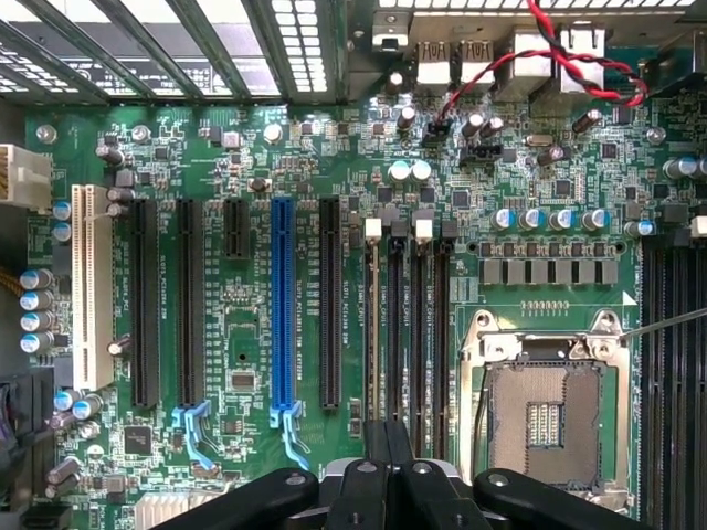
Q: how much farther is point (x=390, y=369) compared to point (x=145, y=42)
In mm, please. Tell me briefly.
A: The gap is 53 millimetres.
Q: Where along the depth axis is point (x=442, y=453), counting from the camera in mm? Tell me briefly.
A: Somewhere near 195 millimetres.
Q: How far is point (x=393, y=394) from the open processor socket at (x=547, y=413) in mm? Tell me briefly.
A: They're about 70 millimetres apart.
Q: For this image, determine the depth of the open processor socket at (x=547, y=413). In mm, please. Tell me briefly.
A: Approximately 196 millimetres.
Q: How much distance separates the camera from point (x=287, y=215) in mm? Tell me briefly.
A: Point (x=287, y=215) sits about 187 millimetres away.
